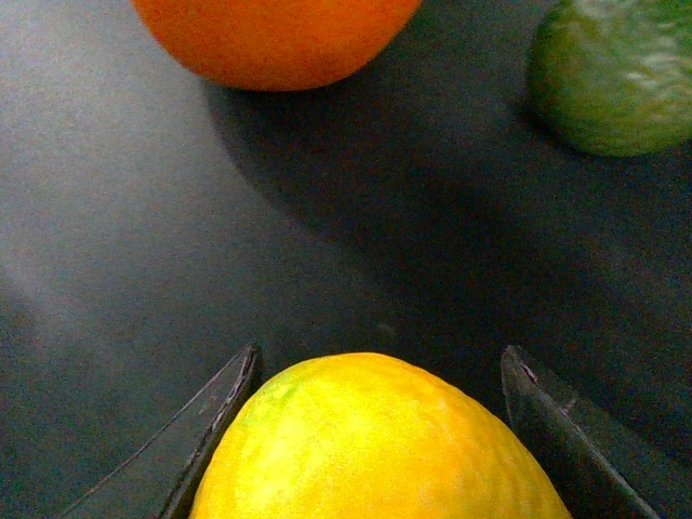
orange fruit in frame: True
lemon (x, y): (373, 443)
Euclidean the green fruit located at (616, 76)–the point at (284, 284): 0.102m
